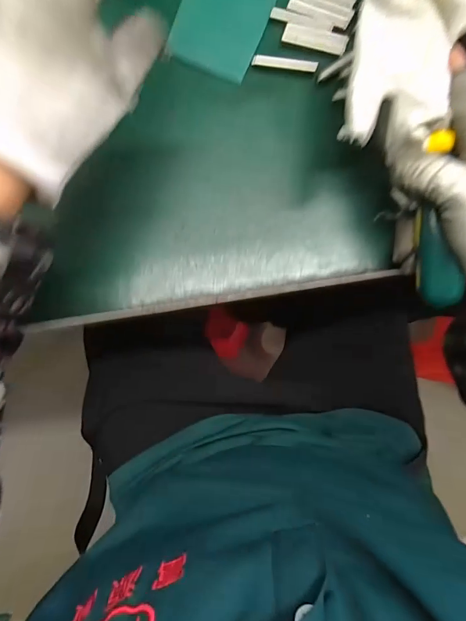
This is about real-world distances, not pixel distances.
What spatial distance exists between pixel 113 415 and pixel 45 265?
0.825 feet

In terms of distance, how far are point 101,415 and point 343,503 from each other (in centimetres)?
26.7

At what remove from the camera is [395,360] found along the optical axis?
400 millimetres

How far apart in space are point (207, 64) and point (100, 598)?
34.6 centimetres

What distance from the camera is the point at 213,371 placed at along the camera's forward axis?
443mm

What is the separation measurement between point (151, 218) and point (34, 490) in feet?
1.16

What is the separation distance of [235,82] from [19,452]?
0.43 m

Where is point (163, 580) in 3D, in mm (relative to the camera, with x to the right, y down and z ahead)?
(-35, 135, 176)

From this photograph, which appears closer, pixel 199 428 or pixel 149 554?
pixel 149 554

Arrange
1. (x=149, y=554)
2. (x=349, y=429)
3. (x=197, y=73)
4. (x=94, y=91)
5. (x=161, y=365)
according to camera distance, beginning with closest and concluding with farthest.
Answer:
(x=94, y=91)
(x=149, y=554)
(x=197, y=73)
(x=349, y=429)
(x=161, y=365)

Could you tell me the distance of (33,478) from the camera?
1.332 feet

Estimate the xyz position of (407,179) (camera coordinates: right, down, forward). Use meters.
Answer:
(0.106, -0.080, 0.214)

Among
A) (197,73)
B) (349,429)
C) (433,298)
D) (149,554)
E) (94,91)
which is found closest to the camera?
(94,91)

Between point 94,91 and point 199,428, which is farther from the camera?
point 199,428

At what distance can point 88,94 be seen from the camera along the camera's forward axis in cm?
15.1

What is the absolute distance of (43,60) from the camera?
0.449 feet

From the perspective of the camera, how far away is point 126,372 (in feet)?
1.31

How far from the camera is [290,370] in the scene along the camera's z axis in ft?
1.45

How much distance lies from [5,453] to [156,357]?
18.8 cm

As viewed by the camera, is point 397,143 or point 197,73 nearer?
point 397,143

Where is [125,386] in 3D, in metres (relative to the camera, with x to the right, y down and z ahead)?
(-0.121, 0.085, 0.398)

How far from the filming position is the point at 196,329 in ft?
1.45

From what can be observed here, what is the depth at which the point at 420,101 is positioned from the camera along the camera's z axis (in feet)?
0.67
